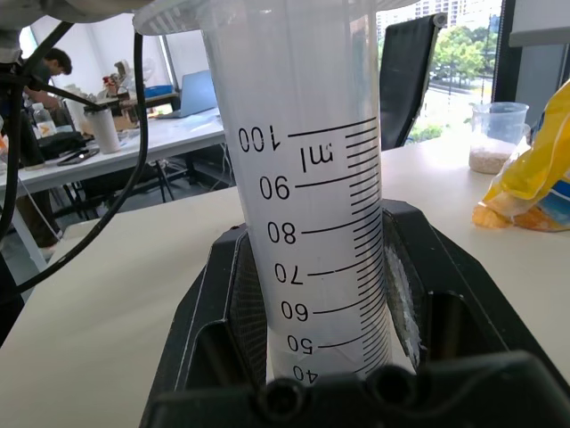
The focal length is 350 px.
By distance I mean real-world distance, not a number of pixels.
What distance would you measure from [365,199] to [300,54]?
1.19 inches

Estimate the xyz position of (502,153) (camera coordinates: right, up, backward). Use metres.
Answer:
(0.311, 0.084, -0.489)

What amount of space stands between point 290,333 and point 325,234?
0.027 metres

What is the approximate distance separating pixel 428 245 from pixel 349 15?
4.5 cm

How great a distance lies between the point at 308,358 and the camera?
3.26 inches

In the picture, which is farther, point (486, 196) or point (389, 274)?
point (486, 196)

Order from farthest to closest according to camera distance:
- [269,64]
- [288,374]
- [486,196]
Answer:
[486,196], [288,374], [269,64]

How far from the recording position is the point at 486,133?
1.598 ft

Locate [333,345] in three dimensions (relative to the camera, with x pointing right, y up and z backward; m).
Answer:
(0.012, -0.030, -0.080)

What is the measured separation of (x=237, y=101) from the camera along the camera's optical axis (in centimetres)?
6.7

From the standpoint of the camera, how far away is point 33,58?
22.9 centimetres

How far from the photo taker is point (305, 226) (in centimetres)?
6.9

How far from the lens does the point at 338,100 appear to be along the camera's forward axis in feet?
0.209

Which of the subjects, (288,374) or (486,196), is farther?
(486,196)

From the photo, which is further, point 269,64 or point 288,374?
point 288,374

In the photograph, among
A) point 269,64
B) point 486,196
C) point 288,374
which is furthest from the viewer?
point 486,196

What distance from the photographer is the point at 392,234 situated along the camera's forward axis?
0.075 meters

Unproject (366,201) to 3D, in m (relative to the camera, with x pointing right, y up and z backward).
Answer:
(0.018, 0.003, -0.072)

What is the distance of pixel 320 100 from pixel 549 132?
345 mm

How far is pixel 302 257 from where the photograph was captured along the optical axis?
0.236ft

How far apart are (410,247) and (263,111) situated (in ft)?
0.122

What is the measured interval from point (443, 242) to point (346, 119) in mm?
30

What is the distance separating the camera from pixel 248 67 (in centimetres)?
6.4
